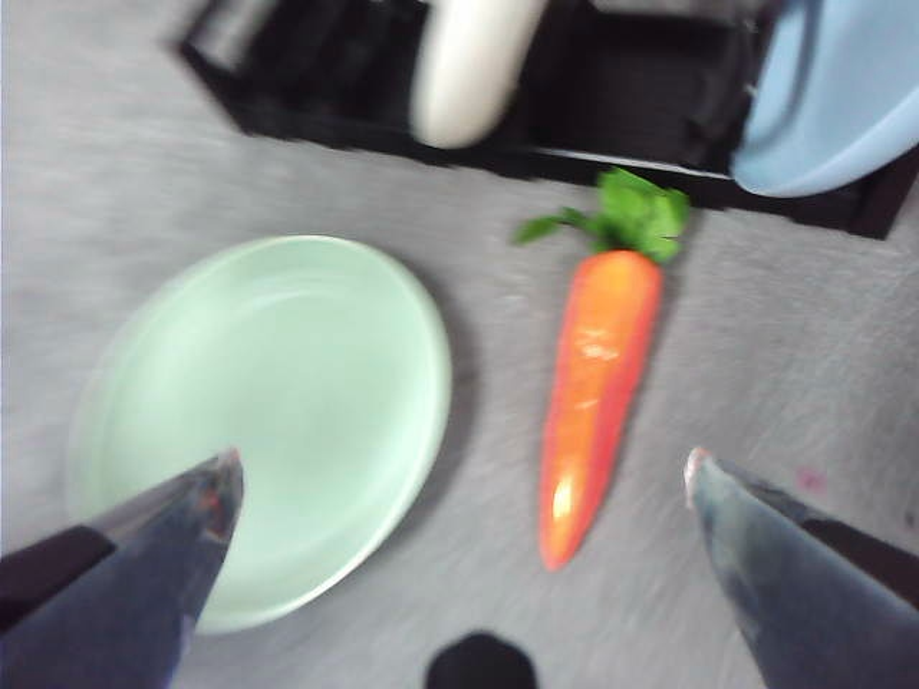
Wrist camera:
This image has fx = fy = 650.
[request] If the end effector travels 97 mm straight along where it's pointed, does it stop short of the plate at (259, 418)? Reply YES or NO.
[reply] YES.
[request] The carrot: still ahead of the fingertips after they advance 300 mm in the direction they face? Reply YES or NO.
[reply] NO.
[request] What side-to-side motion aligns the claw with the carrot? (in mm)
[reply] 55 mm to the right.
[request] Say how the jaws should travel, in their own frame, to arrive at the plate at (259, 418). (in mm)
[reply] 114 mm to the left, then 93 mm down, then 197 mm forward.
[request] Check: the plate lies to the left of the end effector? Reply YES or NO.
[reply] YES.
